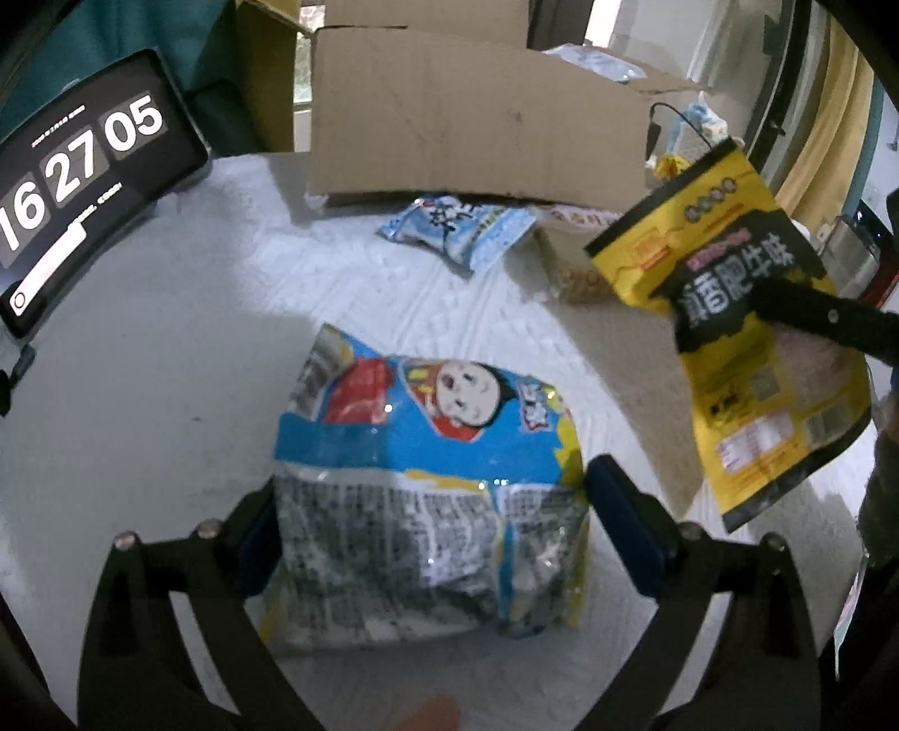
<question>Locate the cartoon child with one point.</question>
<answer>column 467, row 396</answer>
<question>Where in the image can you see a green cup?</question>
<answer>Not in this picture</answer>
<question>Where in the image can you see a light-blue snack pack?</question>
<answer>column 461, row 225</answer>
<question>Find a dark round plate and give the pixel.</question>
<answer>Not found</answer>
